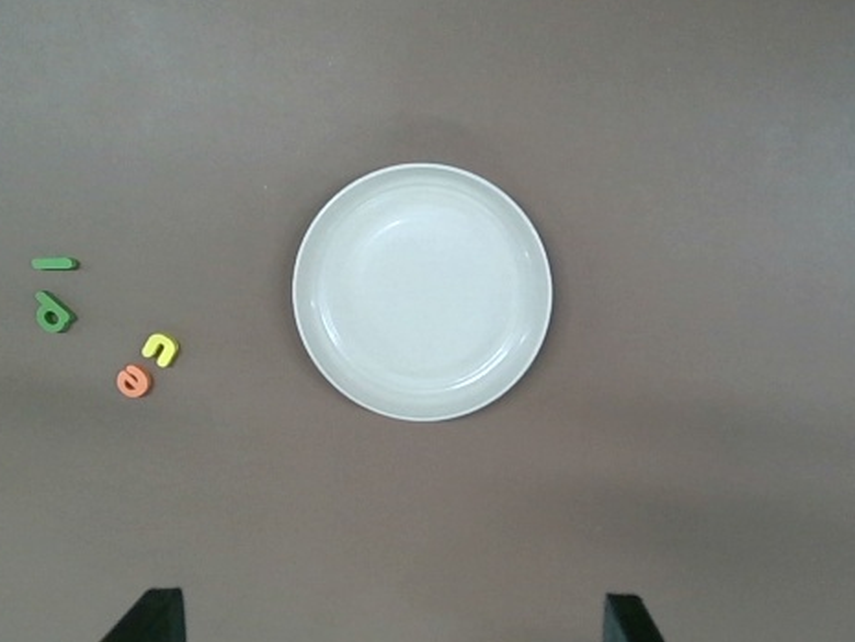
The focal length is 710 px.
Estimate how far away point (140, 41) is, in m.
0.539
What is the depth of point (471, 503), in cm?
60.4
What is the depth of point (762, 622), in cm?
61.8
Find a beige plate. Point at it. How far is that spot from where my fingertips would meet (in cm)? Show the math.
Where the fingertips would meet: pixel (400, 609), depth ≈ 16.4 cm
Beige plate: pixel (423, 289), depth ≈ 56.6 cm
Ahead = object depth − fingertip depth = 56.6 − 16.4 = 40.2 cm
Right of the fingertips ≈ -0.8 cm
Down from the fingertips ≈ -10.8 cm
Straight-line distance = √(ahead² + right² + down²) = √(40.2² + (-0.8)² + (-10.8)²) = 41.6 cm
